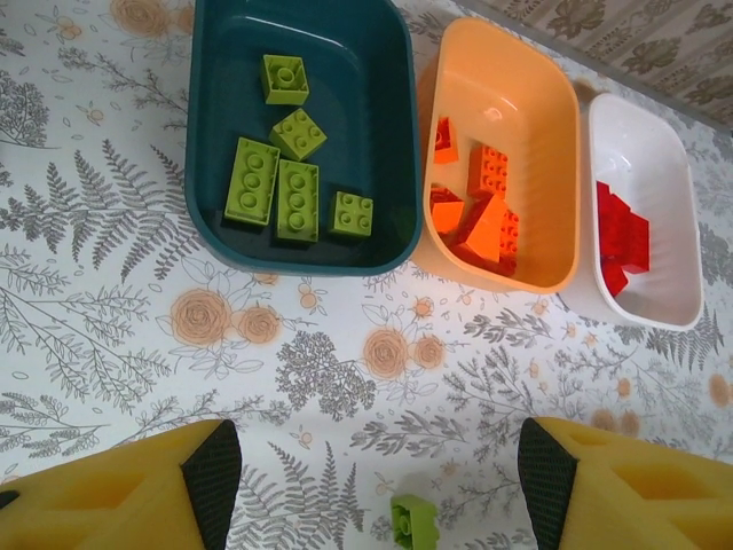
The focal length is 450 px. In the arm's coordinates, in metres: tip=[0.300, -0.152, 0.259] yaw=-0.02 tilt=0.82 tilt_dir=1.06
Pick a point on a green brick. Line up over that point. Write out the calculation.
Green brick: pixel (412, 521)
Where the gripper would land: (218, 408)
Offset right in the image ≈ 0.134 m
Offset up in the image ≈ -0.081 m
Image right, in the arm's axes = (cos(yaw), sin(yaw)) = (cos(-0.02), sin(-0.02)) = (1.000, -0.020)
Image up, in the arm's axes = (-sin(yaw), cos(yaw)) = (0.020, 1.000)
Move = offset right × image right + offset up × image up = 0.134 × (1.000, -0.020) + (-0.081) × (0.020, 1.000) = (0.132, -0.084) m
Goal = tip + move = (0.300, -0.152) + (0.132, -0.084) = (0.432, -0.236) m
Distance to move = √(0.132² + (-0.084)²) = 0.156 m
Lined up before moving (within 0.02 m)? 0.156 ≥ 0.02, so no
